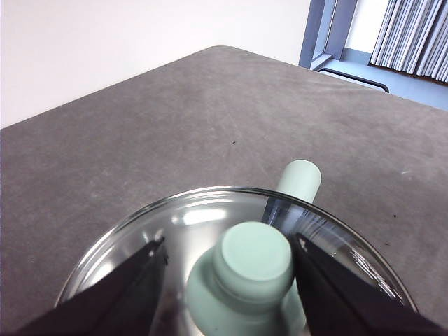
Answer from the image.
Along the gripper's pointing direction, would the lid lie beyond a 4 inches advance? Answer: no
Determine whether the gripper is lined up with the lid to a tolerance of 0.5 inches. Answer: no
